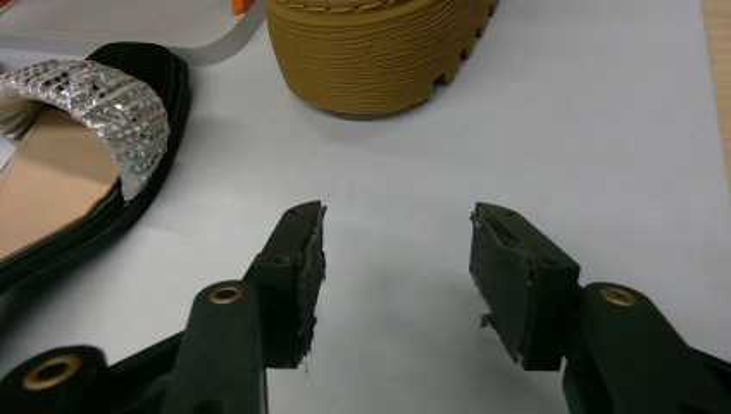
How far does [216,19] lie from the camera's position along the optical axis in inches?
8.62

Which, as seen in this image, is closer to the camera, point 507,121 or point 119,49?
point 507,121

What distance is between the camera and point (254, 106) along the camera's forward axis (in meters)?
0.185

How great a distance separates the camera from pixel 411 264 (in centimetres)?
12.6

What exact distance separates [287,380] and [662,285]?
0.114 meters

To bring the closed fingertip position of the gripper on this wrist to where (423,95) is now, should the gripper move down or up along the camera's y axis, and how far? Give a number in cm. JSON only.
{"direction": "up", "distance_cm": 5.2}

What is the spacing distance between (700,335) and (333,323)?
0.334 feet

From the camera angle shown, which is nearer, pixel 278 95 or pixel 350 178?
pixel 350 178

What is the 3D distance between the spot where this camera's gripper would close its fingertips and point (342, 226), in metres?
0.032

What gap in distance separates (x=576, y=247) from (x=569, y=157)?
0.036m

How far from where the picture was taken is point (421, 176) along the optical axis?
14.3 cm

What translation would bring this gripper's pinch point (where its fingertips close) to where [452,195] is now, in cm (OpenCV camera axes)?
(2.3, -1.0, 2.4)

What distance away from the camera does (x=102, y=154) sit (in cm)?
16.3

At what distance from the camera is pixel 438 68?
15.1 cm

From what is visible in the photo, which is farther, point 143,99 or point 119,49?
point 119,49

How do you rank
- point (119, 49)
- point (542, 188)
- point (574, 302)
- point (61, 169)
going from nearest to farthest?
1. point (574, 302)
2. point (542, 188)
3. point (61, 169)
4. point (119, 49)

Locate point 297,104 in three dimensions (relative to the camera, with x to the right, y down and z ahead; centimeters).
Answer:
(-3.2, -4.9, 17.9)

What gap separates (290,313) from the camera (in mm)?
71

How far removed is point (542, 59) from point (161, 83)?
178 mm

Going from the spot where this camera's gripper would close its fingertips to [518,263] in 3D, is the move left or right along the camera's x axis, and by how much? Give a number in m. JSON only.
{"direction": "right", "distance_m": 0.020}

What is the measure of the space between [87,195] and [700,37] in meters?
0.258

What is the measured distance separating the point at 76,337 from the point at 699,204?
21.8 cm

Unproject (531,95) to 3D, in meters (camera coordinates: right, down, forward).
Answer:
(0.069, -0.046, 0.154)

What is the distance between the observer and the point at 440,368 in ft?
0.353

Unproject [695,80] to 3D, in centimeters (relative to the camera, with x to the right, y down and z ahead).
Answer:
(12.6, -4.8, 14.2)

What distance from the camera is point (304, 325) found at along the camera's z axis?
73 mm

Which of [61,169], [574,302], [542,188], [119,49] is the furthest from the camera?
[119,49]
